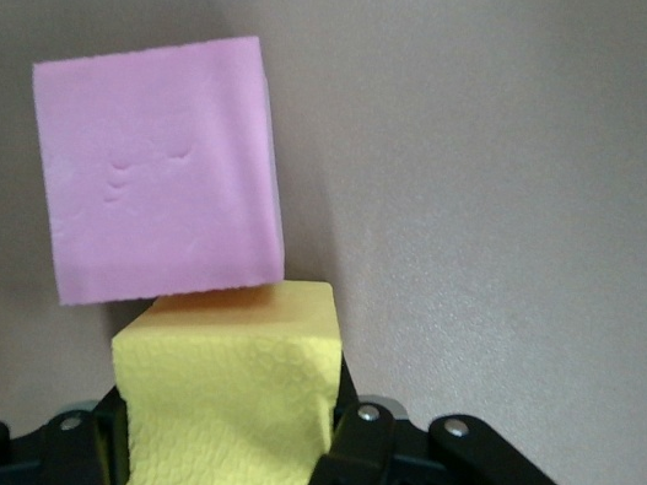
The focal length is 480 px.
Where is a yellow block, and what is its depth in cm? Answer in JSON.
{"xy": [227, 375], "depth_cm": 11.9}
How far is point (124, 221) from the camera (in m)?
0.125
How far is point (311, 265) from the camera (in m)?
0.181
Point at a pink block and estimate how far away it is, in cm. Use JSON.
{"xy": [160, 163], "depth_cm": 12.4}
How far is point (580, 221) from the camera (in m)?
0.176
